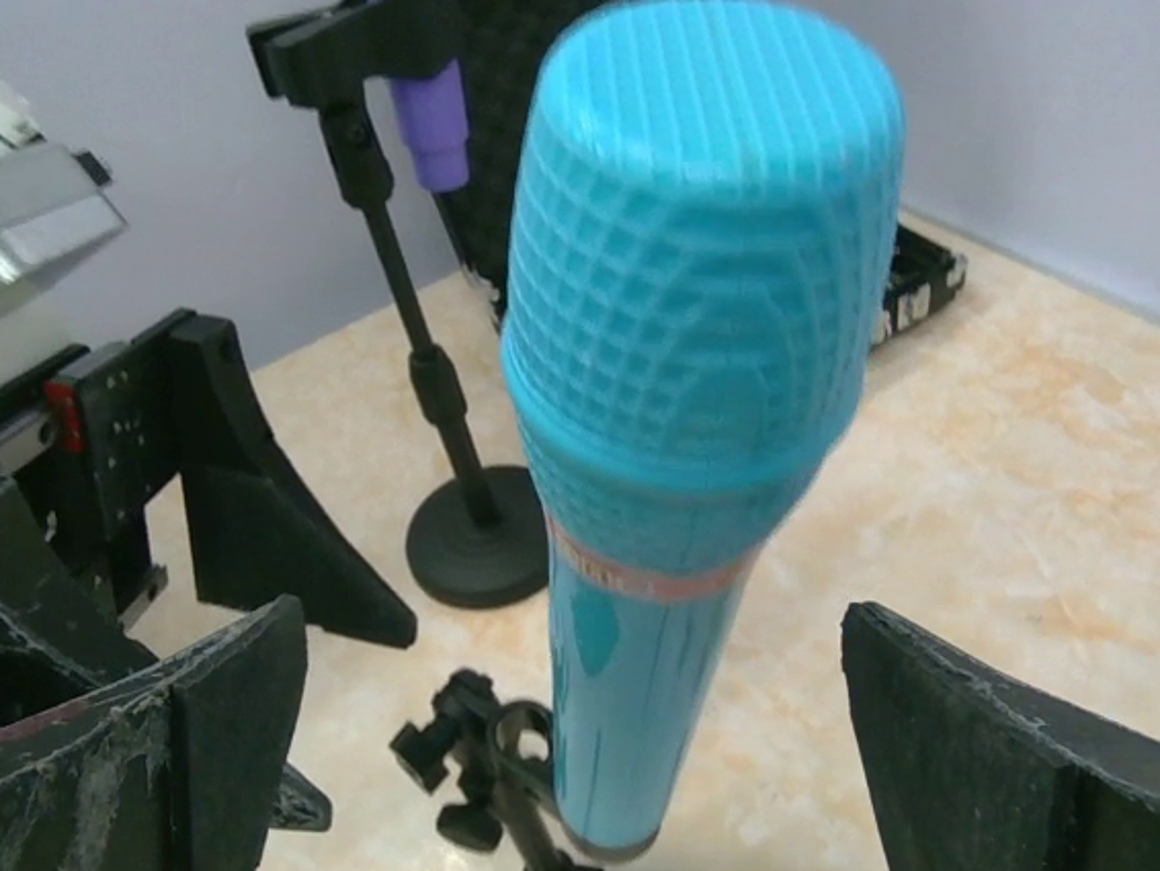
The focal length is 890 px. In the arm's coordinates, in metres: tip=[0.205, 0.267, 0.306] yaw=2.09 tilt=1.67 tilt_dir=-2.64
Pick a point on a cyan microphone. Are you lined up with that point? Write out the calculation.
Cyan microphone: pixel (714, 138)
Going straight down, the gripper lands at: (573, 620)
Offset right in the image ≈ 0.026 m
Offset up in the image ≈ -0.017 m (measured parallel to the ground, though from here the point appears above the landing spot)
Image right, in the arm's axes = (cos(yaw), sin(yaw)) = (cos(2.09), sin(2.09)) = (-0.496, 0.868)
Image up, in the arm's axes = (-sin(yaw), cos(yaw)) = (-0.868, -0.496)
Move = offset right × image right + offset up × image up = 0.026 × (-0.496, 0.868) + (-0.017) × (-0.868, -0.496) = (0.002, 0.031) m
Target = tip + move = (0.205, 0.267) + (0.002, 0.031) = (0.207, 0.298) m
Distance to move = √(0.002² + 0.031²) = 0.031 m
Lined up (within 0.02 m)? 0.031 ≥ 0.02, so no
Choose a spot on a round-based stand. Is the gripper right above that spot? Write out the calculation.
Round-based stand: pixel (478, 564)
Going straight down, the gripper lands at: (573, 620)
Offset right in the image ≈ -0.100 m
Offset up in the image ≈ 0.263 m
Image right, in the arm's axes = (cos(yaw), sin(yaw)) = (cos(2.09), sin(2.09)) = (-0.496, 0.868)
Image up, in the arm's axes = (-sin(yaw), cos(yaw)) = (-0.868, -0.496)
Move = offset right × image right + offset up × image up = -0.100 × (-0.496, 0.868) + 0.263 × (-0.868, -0.496) = (-0.179, -0.217) m
Target = tip + move = (0.205, 0.267) + (-0.179, -0.217) = (0.026, 0.050) m
Distance to move = √((-0.179)² + (-0.217)²) = 0.281 m
Lined up (within 0.02 m)? 0.281 ≥ 0.02, so no
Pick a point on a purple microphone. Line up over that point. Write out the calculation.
Purple microphone: pixel (431, 97)
Going straight down, the gripper lands at: (573, 620)
Offset right in the image ≈ -0.066 m
Offset up in the image ≈ 0.294 m
Image right, in the arm's axes = (cos(yaw), sin(yaw)) = (cos(2.09), sin(2.09)) = (-0.496, 0.868)
Image up, in the arm's axes = (-sin(yaw), cos(yaw)) = (-0.868, -0.496)
Move = offset right × image right + offset up × image up = -0.066 × (-0.496, 0.868) + 0.294 × (-0.868, -0.496) = (-0.222, -0.203) m
Target = tip + move = (0.205, 0.267) + (-0.222, -0.203) = (-0.017, 0.064) m
Distance to move = √((-0.222)² + (-0.203)²) = 0.301 m
Lined up already (within 0.02 m)? 0.301 ≥ 0.02, so no
